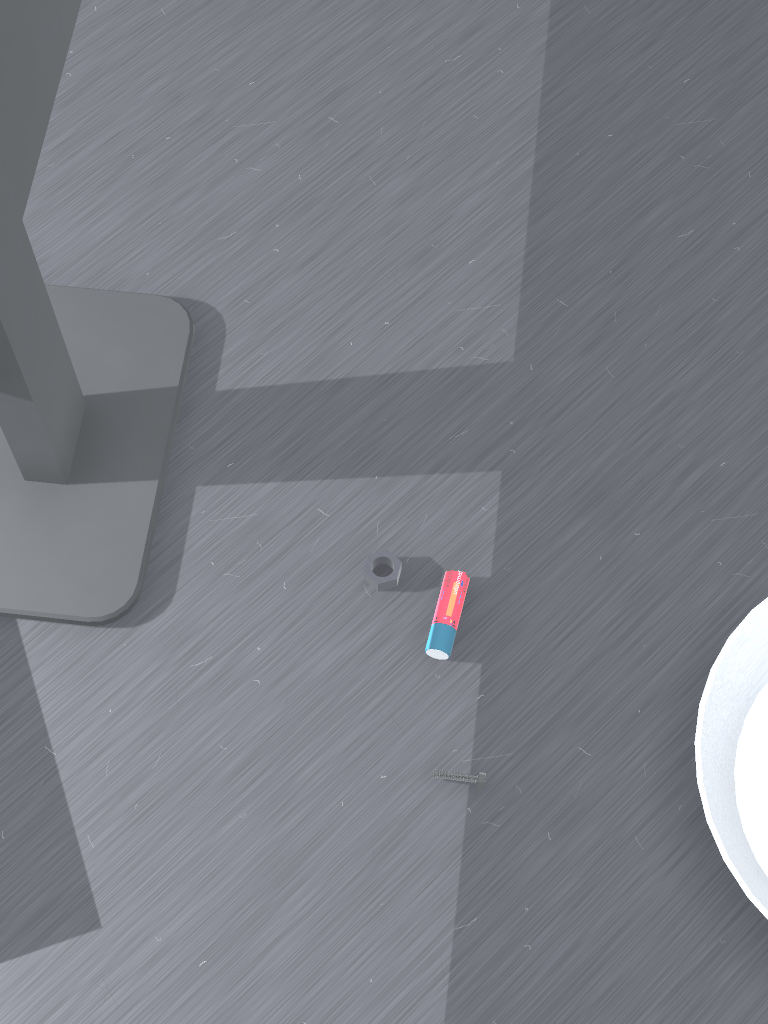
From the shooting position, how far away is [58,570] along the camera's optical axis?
0.945m

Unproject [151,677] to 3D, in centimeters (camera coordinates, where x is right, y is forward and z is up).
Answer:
(-12.9, 92.5, -9.2)

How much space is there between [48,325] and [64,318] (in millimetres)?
125

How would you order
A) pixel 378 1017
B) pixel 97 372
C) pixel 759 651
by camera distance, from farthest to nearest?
pixel 97 372
pixel 759 651
pixel 378 1017

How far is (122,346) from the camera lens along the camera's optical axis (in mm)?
1012

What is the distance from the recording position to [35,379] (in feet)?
2.902

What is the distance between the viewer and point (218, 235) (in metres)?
1.060

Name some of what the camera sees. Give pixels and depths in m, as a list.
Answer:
- battery (447, 614): 0.924 m

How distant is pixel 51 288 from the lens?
1032 mm

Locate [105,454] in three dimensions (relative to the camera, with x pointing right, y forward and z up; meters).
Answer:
(-0.163, 0.978, 0.034)

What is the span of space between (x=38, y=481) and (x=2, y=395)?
0.320 ft

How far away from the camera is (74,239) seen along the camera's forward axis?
1060 mm

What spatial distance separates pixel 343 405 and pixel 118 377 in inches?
5.35

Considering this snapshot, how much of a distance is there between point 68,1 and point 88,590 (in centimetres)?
34.0

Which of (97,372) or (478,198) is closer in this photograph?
(97,372)

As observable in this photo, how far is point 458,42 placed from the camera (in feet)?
3.701

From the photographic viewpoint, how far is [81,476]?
3.188 ft

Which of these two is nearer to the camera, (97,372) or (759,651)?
(759,651)
